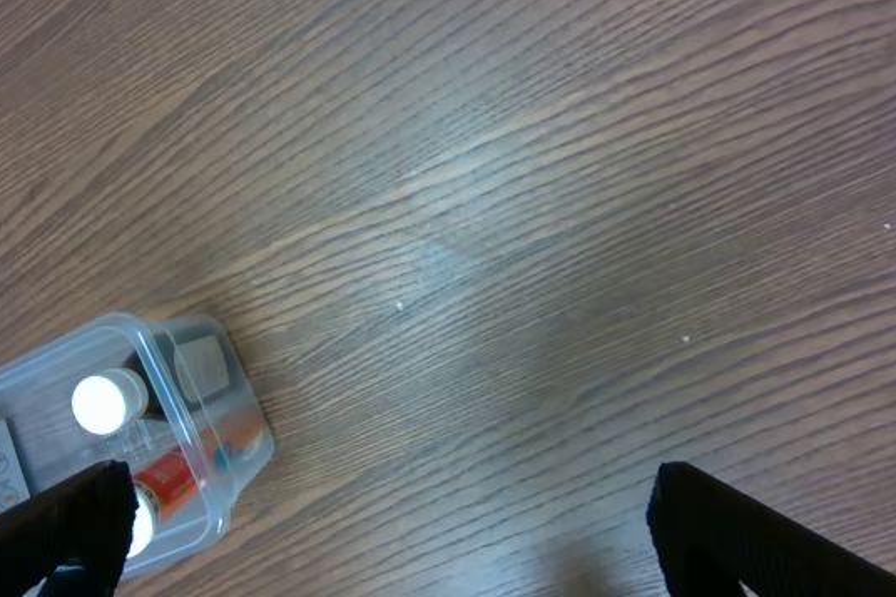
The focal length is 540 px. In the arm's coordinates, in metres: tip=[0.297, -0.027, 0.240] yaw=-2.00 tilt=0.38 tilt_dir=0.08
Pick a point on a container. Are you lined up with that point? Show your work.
Container: pixel (176, 352)
Where the gripper would land: (463, 311)
Error right in the image ≈ -0.156 m
Error up in the image ≈ -0.020 m
Image right, in the arm's axes = (cos(yaw), sin(yaw)) = (cos(-2.00), sin(-2.00)) = (-0.416, -0.909)
Image up, in the arm's axes = (-sin(yaw), cos(yaw)) = (0.909, -0.416)
Move = error right * image right + error up * image up = -0.156 * (-0.416, -0.909) + (-0.020) * (0.909, -0.416) = (0.047, 0.150) m
Target = tip + move = (0.297, -0.027) + (0.047, 0.150) = (0.344, 0.123) m
Length of the move = sqrt(0.047^2 + 0.150^2) = 0.157 m
Lined up (within 0.02 m)? 0.157 >= 0.02, so no
